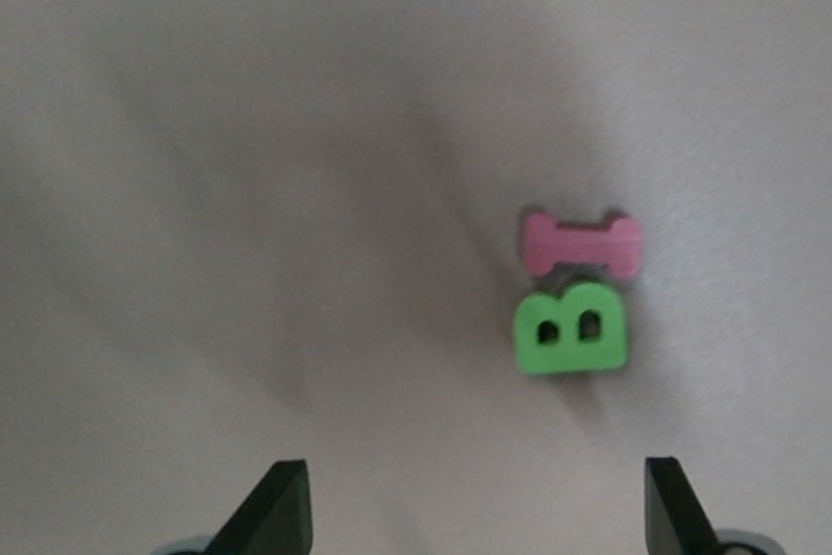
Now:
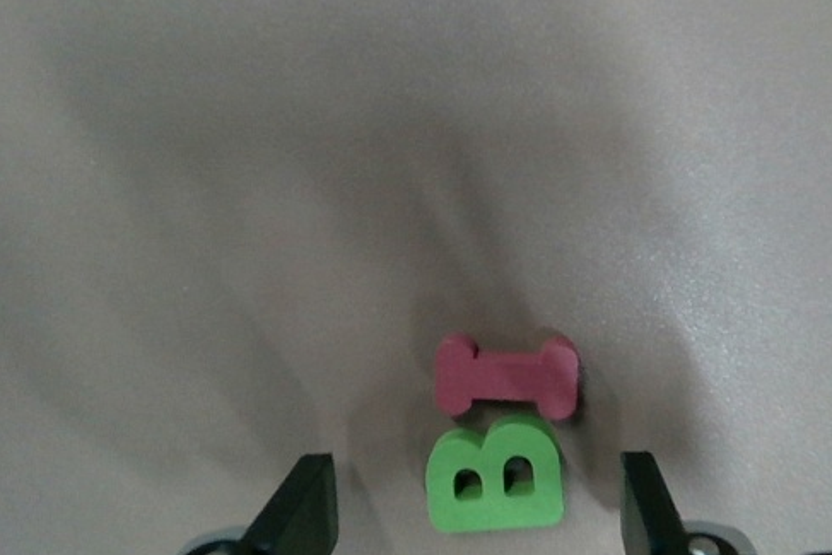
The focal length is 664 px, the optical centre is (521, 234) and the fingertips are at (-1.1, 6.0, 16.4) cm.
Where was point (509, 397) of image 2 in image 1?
[584, 260]
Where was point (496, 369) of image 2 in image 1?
[573, 240]
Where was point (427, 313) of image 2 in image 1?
[515, 193]
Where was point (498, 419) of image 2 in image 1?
[574, 278]
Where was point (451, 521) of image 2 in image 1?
[534, 364]
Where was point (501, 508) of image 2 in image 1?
[575, 353]
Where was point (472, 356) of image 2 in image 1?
[552, 229]
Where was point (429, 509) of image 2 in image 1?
[516, 353]
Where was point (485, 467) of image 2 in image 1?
[563, 318]
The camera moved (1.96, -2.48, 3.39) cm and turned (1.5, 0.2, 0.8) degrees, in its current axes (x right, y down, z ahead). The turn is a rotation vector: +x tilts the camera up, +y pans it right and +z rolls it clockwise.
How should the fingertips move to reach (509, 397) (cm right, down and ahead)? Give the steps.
Same point in image 1: (584, 260)
Lens distortion: small
Corrected for the turn = (584, 260) rotated by (-1.5, -0.2, -0.8) degrees = (582, 277)
Shift in y = 277 − 397 = -120 px
Pixels from centre = 277 − 234 = 43 px
Depth = (focal length × move down − pixels from centre × move ahead) ÷ shift = (664 × (-2.48) − 43 × 3.39) ÷ (-120) = (-1646.72 − 145.77) ÷ (-120) = -1792.49 ÷ (-120) = 14.9 cm
Right of the camera = (x − centre x) × depth ÷ focal length = (509 − 521) × 14.9 ÷ 664 = -0.3 cm
Down from the camera = (y − centre y) × depth ÷ focal length = (397 − 234) × 14.9 ÷ 664 = 3.7 cm
Offset = (right, down, depth) − fingertips = (-0.3, 3.7, 14.9) − (-1.1, 6.0, 16.4) = (0.8, -2.3, -1.5) cm
Would the fingertips close on that exact spot? no
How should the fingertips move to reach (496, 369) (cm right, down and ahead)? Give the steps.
Same point in image 1: (573, 240)
Lens distortion: small
Corrected for the turn = (573, 240) rotated by (-1.5, -0.2, -0.8) degrees = (571, 257)
Shift in y = 257 − 369 = -112 px
Pixels from centre = 257 − 234 = 23 px
Depth = (focal length × move down − pixels from centre × move ahead) ÷ shift = (664 × (-2.48) − 23 × 3.39) ÷ (-112) = (-1646.72 − 77.97) ÷ (-112) = -1724.69 ÷ (-112) = 15.4 cm
Right of the camera = (x − centre x) × depth ÷ focal length = (496 − 521) × 15.4 ÷ 664 = -0.6 cm
Down from the camera = (y − centre y) × depth ÷ focal length = (369 − 234) × 15.4 ÷ 664 = 3.1 cm
Offset = (right, down, depth) − fingertips = (-0.6, 3.1, 15.4) − (-1.1, 6.0, 16.4) = (0.5, -2.9, -1.0) cm
Would the fingertips close on that exact spot? no
